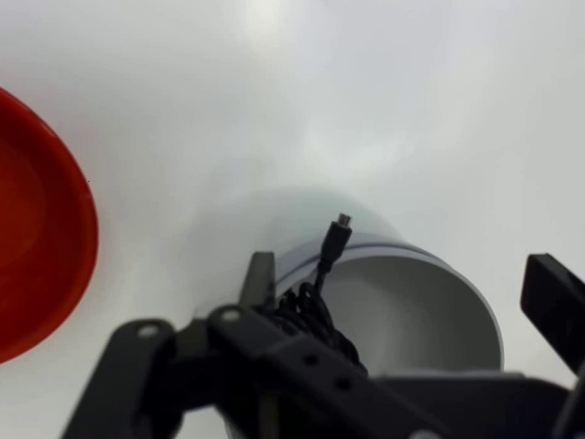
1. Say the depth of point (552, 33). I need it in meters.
That's 0.317 m.
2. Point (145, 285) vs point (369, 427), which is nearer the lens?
Point (369, 427) is closer to the camera.
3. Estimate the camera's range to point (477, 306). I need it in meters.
0.274 m, roughly.
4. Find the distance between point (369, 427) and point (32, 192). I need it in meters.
About 0.270 m apart.
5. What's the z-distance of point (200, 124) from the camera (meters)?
About 0.291 m.
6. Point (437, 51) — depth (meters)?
It's about 0.306 m away.
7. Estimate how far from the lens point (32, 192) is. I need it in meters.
The camera is 0.280 m from point (32, 192).
